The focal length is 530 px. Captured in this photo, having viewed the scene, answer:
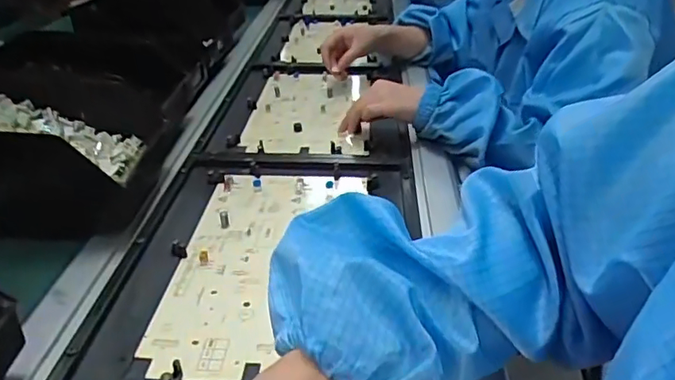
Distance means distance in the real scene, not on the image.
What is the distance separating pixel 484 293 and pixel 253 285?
24.3 centimetres

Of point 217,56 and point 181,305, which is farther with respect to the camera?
point 217,56

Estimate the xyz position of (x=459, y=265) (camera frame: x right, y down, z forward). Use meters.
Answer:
(0.063, 0.039, 0.272)

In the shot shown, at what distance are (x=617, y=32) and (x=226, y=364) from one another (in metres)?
0.517

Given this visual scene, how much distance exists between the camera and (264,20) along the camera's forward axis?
1.096 meters

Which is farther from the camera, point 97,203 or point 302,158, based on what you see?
point 302,158

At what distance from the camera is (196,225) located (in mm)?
541

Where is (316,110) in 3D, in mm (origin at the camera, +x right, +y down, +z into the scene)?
(-30, -115, 766)

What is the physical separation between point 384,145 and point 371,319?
440mm

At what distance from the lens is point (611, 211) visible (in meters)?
0.247

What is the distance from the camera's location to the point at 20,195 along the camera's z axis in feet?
1.609

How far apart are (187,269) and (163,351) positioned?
0.092 metres

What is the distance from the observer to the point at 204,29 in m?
0.958

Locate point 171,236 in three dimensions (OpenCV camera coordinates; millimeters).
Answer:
(-161, 45, 515)

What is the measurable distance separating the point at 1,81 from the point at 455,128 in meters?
0.497

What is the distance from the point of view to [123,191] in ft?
1.576

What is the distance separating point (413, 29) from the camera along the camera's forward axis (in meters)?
0.879

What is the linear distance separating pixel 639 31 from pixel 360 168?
337 mm

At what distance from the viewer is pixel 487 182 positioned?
0.330 m

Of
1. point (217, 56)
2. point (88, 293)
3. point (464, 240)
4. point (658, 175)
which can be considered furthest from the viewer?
point (217, 56)

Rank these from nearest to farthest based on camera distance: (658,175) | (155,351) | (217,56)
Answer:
1. (658,175)
2. (155,351)
3. (217,56)

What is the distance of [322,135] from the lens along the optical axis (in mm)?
717

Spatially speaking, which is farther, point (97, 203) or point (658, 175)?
point (97, 203)
